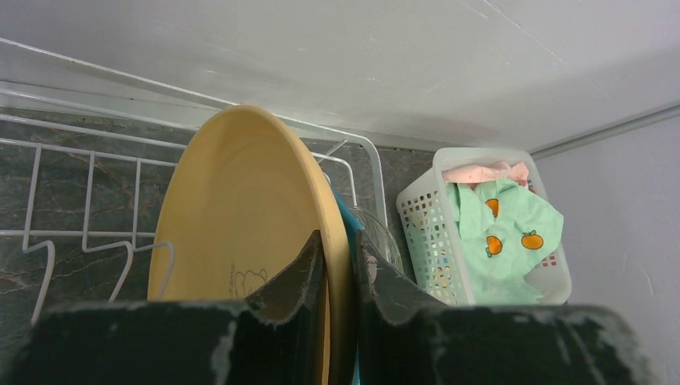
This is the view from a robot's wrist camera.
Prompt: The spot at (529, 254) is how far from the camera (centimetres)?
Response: 62.4cm

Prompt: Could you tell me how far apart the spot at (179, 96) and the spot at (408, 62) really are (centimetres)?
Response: 23.3cm

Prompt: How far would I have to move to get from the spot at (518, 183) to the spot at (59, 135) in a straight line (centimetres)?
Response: 64.8cm

